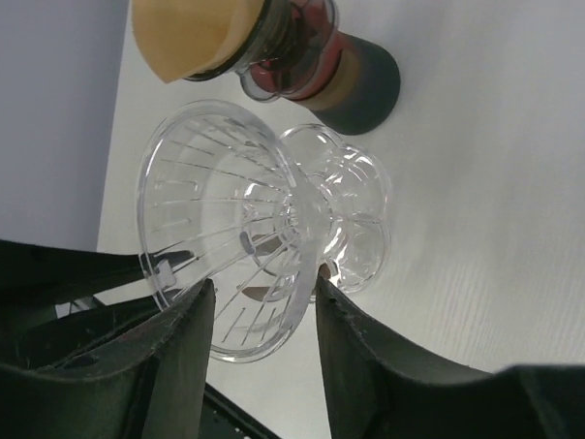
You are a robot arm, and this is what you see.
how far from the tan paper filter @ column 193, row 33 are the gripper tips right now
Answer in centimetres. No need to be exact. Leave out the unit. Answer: 15
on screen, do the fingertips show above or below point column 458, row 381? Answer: above
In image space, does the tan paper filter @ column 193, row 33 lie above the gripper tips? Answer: yes
